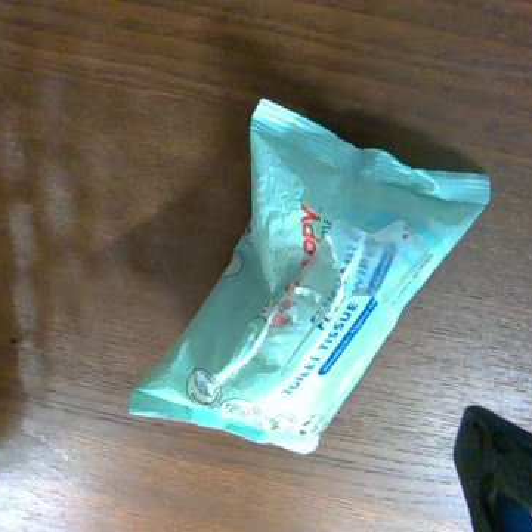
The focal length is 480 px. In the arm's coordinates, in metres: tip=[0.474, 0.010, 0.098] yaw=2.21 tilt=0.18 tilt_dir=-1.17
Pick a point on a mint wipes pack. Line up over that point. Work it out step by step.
Mint wipes pack: pixel (361, 219)
Where the gripper would land: (258, 277)
Gap right in the image ≈ 0.031 m
Gap up in the image ≈ 0.025 m
Image right, in the arm's axes = (cos(yaw), sin(yaw)) = (cos(2.21), sin(2.21)) = (-0.597, 0.803)
Image up, in the arm's axes = (-sin(yaw), cos(yaw)) = (-0.803, -0.597)
Move = gap right * image right + gap up * image up = 0.031 * (-0.597, 0.803) + 0.025 * (-0.803, -0.597) = (-0.039, 0.010) m
Goal = tip + move = (0.474, 0.010) + (-0.039, 0.010) = (0.435, 0.020) m
Distance to move = sqrt((-0.039)^2 + 0.010^2) = 0.040 m
Lined up before the move (within 0.02 m)? 0.040 >= 0.02, so no
